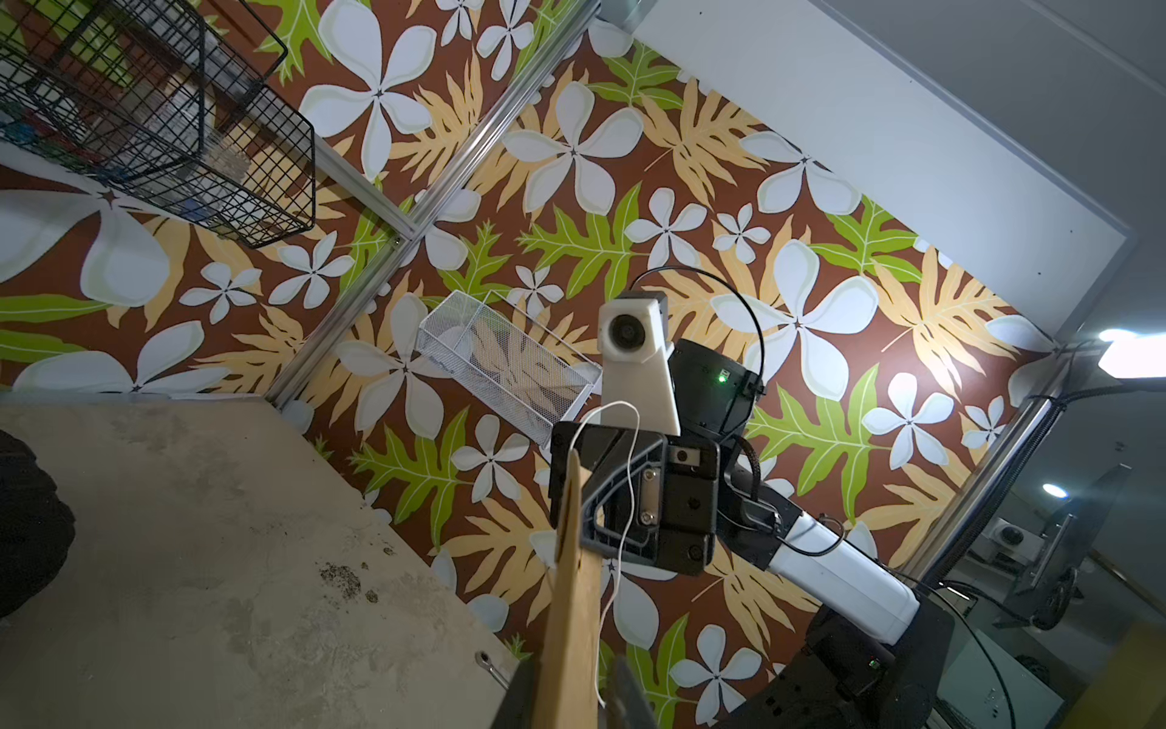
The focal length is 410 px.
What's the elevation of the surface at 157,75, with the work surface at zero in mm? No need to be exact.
It's 328 millimetres up.

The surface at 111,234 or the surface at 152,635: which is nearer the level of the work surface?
It's the surface at 152,635.

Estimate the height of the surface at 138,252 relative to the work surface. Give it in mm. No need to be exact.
It's 163 millimetres up.

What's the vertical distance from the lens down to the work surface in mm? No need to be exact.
It's 381 millimetres up.

